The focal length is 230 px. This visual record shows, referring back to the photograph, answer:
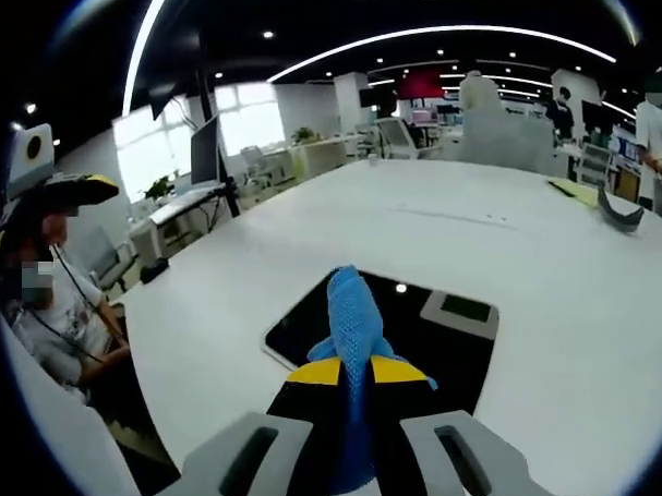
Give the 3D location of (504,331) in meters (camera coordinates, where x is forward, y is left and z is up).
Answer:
(0.178, -0.179, -0.087)

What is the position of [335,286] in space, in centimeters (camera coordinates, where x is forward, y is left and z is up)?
(13.5, -0.3, -2.3)

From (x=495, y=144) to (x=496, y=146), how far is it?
1.1cm

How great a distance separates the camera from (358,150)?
4.716m

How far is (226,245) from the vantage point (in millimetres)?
520

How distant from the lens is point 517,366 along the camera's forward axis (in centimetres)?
14.0

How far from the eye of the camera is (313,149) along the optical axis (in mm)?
3684

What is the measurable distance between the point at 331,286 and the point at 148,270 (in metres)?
0.573

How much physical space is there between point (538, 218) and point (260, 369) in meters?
0.576

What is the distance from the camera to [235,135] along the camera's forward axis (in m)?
4.390

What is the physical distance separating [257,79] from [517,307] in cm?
621.4

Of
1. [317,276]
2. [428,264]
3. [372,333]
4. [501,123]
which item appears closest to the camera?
[372,333]

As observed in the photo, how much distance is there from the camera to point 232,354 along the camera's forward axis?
0.765ft

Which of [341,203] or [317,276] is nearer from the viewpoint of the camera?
[317,276]

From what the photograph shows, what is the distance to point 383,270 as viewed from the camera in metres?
0.317

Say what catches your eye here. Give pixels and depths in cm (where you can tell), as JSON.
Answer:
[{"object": "blue cloth", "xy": [354, 315], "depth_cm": 11.7}, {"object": "mirror", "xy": [429, 337]}, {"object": "seated person", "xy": [47, 304]}]

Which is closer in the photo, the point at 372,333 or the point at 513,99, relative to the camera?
the point at 372,333

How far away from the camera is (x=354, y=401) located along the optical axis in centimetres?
8.2
